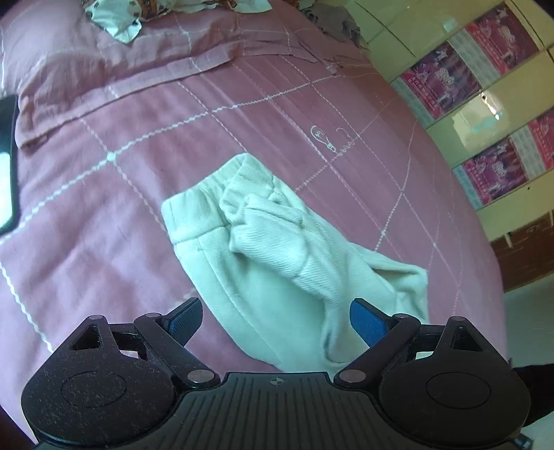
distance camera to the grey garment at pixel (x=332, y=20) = 717 mm.
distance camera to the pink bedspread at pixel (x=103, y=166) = 193 mm.
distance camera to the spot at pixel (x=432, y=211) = 572 mm.
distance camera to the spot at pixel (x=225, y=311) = 198 mm.
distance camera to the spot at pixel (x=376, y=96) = 785 mm.
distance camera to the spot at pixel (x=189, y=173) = 246 mm.
